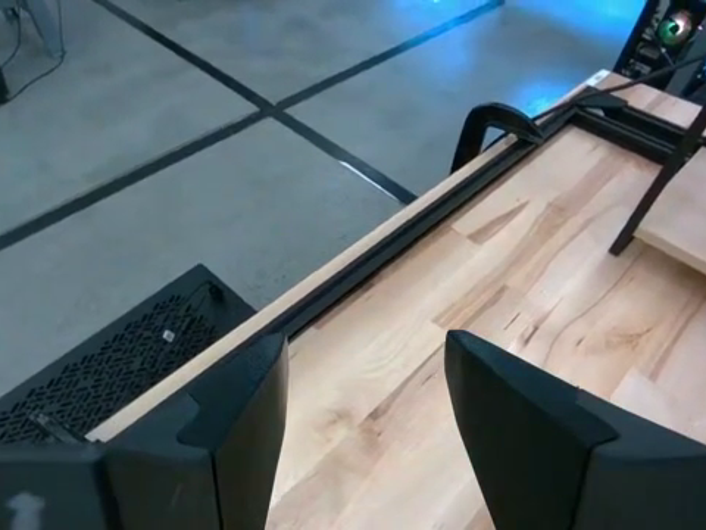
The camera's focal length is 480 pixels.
- Who is nearer to the camera, pixel [80, 240] or pixel [489, 134]?
- Pixel [489, 134].
- distance from camera to pixel [324, 253]?
- 165 cm.
- Depth-wise, which is further back, pixel [172, 276] or pixel [369, 146]?
- Pixel [369, 146].
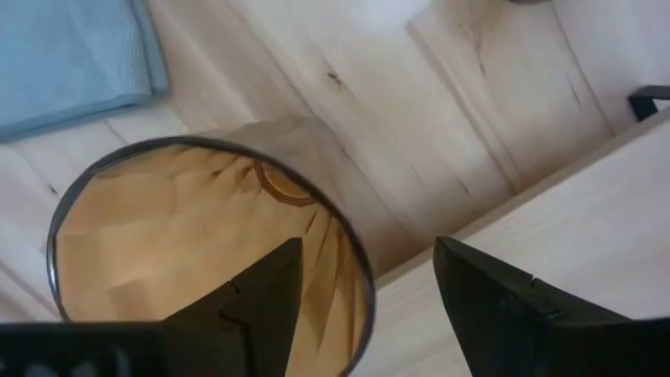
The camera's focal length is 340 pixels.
- Who is nearer to the camera, pixel [565, 282] or pixel [506, 361]?
- Pixel [506, 361].
- distance from camera to pixel [370, 79]?
- 22 cm.
- Depth-wise, which is further back, pixel [18, 178] or pixel [383, 34]?
- Pixel [18, 178].
